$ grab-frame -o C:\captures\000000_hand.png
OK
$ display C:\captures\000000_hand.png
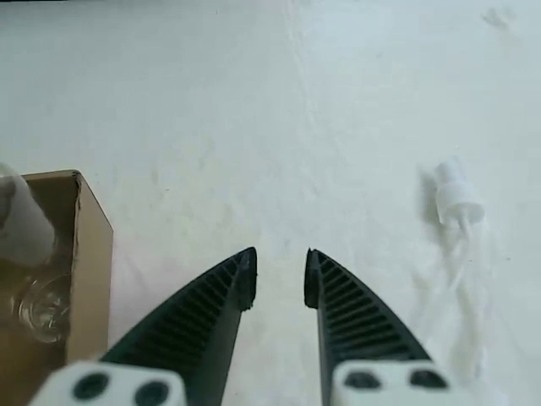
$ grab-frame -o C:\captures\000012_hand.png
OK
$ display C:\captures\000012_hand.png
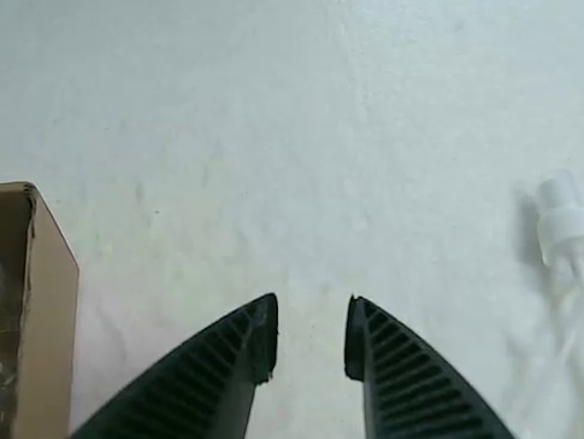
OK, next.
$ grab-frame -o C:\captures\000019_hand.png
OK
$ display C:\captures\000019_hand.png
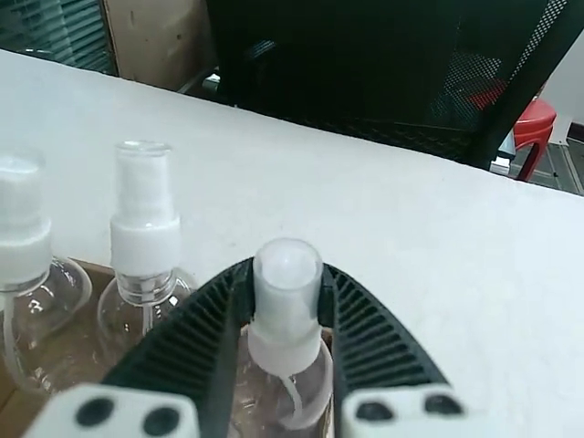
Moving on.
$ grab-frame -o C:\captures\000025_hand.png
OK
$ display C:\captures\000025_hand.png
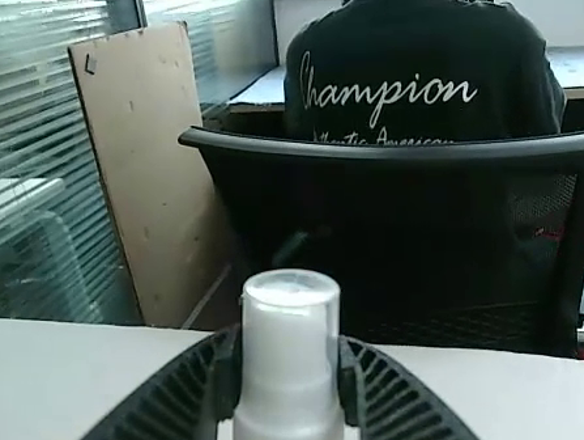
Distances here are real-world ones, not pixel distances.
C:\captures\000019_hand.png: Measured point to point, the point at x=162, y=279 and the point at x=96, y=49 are 1062 mm apart.
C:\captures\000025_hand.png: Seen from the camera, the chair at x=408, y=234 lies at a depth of 688 mm.
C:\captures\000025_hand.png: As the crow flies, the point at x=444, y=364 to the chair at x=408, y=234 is 189 mm.
